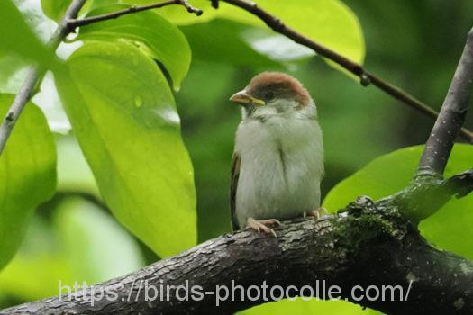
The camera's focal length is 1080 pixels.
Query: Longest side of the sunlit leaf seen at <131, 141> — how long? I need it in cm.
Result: Roughly 11.3 centimeters
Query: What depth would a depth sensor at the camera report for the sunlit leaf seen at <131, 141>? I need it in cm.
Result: Roughly 53.7 centimeters
